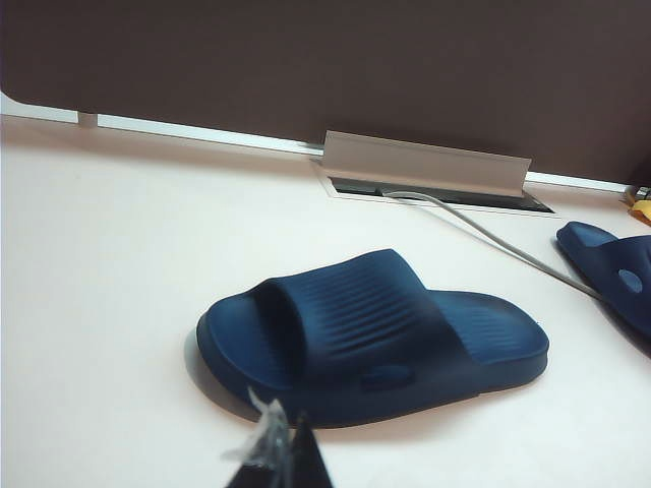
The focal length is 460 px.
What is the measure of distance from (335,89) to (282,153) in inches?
4.84

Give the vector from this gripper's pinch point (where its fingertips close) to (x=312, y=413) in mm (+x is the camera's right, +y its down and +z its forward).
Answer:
(-4, 65, 187)

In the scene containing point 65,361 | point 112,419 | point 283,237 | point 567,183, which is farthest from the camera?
point 567,183

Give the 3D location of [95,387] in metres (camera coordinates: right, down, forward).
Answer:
(-0.141, 0.084, 0.273)

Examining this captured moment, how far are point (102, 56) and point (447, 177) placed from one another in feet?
1.714

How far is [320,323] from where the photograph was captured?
0.973 feet

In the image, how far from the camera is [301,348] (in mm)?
291

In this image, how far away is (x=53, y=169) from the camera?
49.7cm

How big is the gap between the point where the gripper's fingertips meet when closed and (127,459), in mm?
190

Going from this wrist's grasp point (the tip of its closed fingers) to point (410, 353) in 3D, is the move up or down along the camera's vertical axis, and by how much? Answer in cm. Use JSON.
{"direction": "down", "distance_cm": 2.9}

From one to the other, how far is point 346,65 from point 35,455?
57.9cm

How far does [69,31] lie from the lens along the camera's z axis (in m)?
0.554

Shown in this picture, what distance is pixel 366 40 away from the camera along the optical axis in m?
0.640

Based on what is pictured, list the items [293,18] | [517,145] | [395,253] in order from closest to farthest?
[395,253] < [293,18] < [517,145]

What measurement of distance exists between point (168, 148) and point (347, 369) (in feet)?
1.490

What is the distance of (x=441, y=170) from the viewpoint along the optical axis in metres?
0.749

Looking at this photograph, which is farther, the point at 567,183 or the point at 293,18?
the point at 567,183

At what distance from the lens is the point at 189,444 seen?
0.255m

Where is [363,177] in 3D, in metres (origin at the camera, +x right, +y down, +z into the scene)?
(0.044, -0.103, 0.699)

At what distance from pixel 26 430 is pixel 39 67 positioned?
49.9cm

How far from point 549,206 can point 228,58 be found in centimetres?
55.3

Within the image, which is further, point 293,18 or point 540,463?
point 293,18

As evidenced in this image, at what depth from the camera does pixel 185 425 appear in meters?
0.265

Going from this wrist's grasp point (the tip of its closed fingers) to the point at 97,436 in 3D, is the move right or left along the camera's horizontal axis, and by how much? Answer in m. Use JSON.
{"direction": "left", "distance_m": 0.117}

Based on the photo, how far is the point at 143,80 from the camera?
0.606 m

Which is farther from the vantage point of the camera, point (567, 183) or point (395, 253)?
point (567, 183)

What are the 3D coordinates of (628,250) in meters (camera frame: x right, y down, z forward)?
(0.317, 0.006, 0.500)
